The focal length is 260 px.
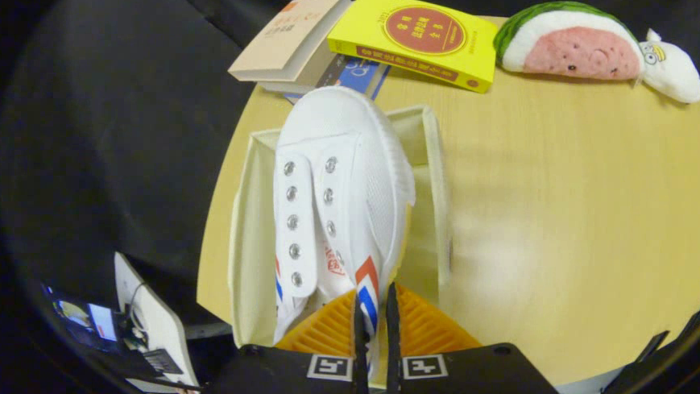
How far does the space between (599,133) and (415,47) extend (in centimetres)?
33.0

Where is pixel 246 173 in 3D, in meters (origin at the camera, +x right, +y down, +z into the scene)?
(-0.105, -0.025, 0.246)

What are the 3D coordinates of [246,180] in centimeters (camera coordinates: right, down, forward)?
(-10.4, -1.7, 24.7)

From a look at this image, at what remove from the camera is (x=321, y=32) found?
0.36 m

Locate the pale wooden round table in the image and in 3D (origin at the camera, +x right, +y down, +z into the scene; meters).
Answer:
(585, 201), at (0.310, 0.017, 0.240)

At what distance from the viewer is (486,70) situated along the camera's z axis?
29.7cm

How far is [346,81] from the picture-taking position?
0.38 meters

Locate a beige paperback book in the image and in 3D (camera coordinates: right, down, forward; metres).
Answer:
[291,36], at (-0.116, -0.318, 0.367)

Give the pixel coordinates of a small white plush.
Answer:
[673, 71]

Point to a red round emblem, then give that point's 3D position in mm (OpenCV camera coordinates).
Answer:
[416, 39], at (92, -271, 312)

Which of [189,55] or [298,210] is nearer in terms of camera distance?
[298,210]

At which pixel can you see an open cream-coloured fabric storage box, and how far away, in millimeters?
(433, 177), 175 millimeters

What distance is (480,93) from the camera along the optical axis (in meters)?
0.34

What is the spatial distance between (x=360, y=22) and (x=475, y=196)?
353mm

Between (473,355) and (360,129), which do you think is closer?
(473,355)

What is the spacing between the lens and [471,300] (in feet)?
0.91

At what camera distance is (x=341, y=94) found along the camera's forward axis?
140 millimetres

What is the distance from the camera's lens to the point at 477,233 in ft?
0.97

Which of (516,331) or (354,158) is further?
(516,331)

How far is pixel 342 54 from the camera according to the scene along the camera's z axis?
1.221ft

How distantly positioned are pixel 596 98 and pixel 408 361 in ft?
1.62

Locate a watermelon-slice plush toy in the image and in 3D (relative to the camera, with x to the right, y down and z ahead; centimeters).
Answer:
(569, 44), at (29.9, -23.9, 19.6)

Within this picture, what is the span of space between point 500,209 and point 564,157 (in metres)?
0.13
